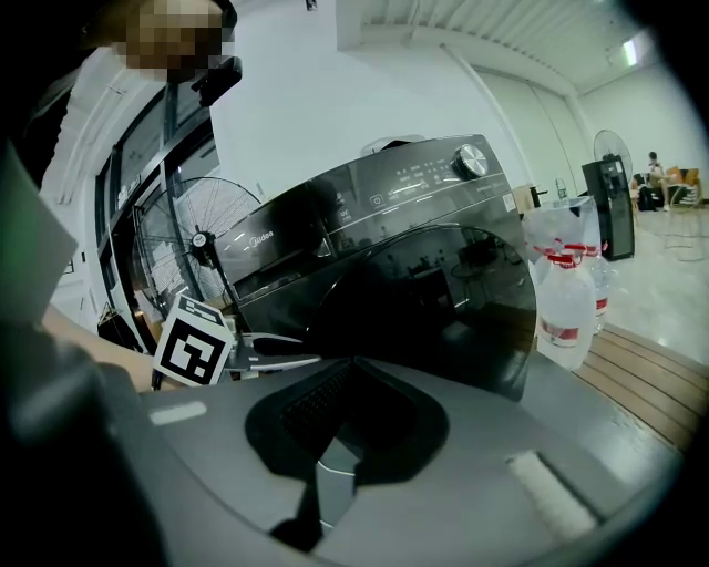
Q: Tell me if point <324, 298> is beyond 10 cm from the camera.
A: yes
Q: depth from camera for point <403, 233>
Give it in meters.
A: Looks like 0.240 m.
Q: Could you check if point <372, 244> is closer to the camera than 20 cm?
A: no
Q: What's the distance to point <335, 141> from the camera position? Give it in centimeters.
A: Looks like 86.2 cm.
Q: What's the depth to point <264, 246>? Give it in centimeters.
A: I'd say 24.5 cm.
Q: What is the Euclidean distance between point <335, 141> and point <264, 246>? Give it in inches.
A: Roughly 39.9 in.
